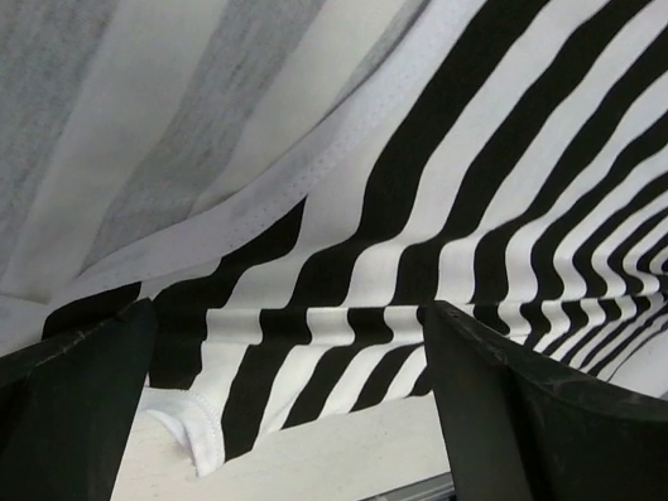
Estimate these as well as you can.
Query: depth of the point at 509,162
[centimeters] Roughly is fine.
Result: 18 cm
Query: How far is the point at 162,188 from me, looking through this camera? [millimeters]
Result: 124 mm
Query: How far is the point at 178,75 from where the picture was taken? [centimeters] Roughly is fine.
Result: 11 cm
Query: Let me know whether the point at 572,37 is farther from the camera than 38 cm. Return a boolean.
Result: false
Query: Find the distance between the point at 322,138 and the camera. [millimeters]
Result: 137 mm
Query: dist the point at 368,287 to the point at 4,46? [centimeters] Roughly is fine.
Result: 14 cm
